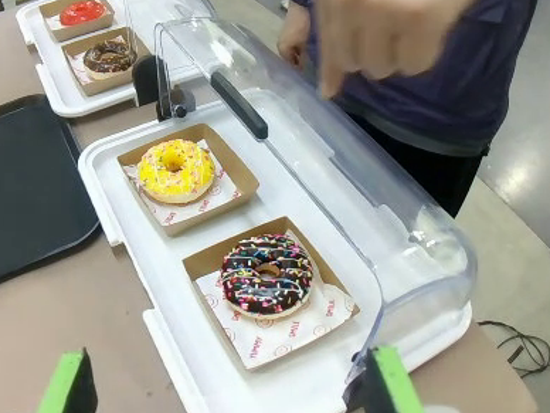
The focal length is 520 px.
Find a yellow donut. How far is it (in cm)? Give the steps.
Position in the image: (175, 169)
Edge pixels: (138, 171), (214, 171)
Size in the image = 214 - 138 = 76 px
Actual size ~ 9.5 cm
Depth = focal length * actual size / size in the image = 520 * 9.5 / 76 = 65.0 cm
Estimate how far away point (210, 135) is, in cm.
66.6
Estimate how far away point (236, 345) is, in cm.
47.4
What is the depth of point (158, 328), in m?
0.502
